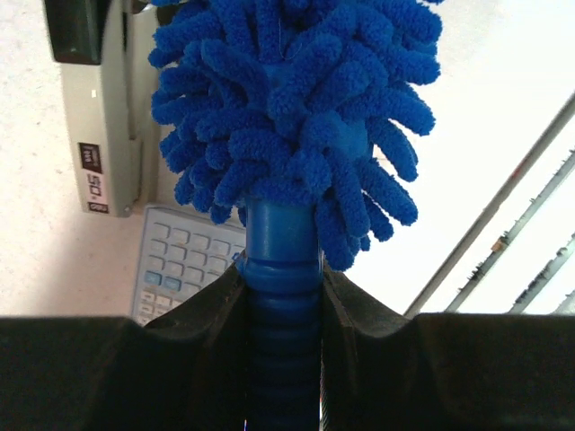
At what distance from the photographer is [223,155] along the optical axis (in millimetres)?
100

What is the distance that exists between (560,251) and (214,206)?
19.4cm

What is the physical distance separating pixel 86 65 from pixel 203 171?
112 mm

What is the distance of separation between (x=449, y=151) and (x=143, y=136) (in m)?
0.18

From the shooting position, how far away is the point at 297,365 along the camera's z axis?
10.8 cm

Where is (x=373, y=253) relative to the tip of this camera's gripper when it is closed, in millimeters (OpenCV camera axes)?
(53, 5, 62)

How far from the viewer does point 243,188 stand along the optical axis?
0.10 metres

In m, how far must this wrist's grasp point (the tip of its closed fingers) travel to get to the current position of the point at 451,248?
0.11

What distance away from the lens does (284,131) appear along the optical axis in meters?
0.09

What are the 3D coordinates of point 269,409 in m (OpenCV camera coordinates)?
(-0.006, 0.060, 0.108)

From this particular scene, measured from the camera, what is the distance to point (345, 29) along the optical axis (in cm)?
9.1

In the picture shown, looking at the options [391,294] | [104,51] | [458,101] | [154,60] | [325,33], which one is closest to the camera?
[325,33]

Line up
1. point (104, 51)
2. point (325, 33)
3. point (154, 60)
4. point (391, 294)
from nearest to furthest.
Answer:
point (325, 33)
point (154, 60)
point (104, 51)
point (391, 294)

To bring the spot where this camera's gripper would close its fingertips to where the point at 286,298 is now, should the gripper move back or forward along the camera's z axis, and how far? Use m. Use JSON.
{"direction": "back", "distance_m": 0.043}

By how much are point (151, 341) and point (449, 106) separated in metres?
0.20

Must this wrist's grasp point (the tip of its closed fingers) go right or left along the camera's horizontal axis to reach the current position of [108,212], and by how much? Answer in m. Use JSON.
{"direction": "left", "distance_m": 0.100}

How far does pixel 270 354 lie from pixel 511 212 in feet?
0.53

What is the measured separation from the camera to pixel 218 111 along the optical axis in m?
0.10

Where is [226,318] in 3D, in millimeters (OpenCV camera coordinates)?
(-14, 23, 78)

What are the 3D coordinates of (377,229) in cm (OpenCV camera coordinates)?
(2.9, 0.5, 11.3)

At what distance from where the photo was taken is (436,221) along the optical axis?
0.664 ft

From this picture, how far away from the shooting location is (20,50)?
22.7cm

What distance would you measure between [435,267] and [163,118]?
0.17 metres

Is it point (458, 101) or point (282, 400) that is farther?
point (458, 101)

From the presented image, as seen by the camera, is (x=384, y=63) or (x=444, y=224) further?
(x=444, y=224)

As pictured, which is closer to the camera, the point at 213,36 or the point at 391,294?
the point at 213,36

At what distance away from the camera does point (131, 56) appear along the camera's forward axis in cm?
19.4
